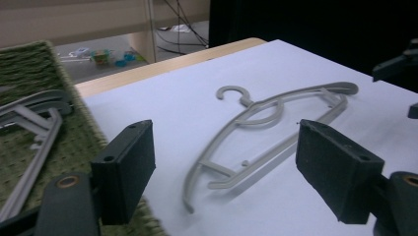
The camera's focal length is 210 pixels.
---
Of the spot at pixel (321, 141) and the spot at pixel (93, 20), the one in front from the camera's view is the spot at pixel (321, 141).
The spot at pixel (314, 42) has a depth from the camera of 1054mm.
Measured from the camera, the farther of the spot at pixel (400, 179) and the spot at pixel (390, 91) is the spot at pixel (390, 91).
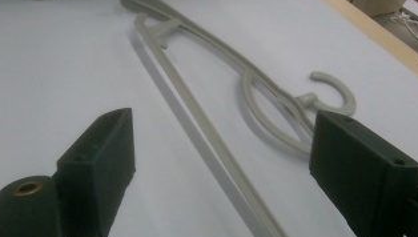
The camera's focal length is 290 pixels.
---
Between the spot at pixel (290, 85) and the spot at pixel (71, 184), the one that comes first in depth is the spot at pixel (71, 184).
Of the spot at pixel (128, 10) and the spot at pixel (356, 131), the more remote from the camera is the spot at pixel (128, 10).
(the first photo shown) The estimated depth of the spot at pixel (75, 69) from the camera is 1794mm.
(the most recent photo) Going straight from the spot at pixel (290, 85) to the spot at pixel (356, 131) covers 235mm.
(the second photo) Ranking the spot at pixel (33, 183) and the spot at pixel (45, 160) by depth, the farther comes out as the spot at pixel (45, 160).
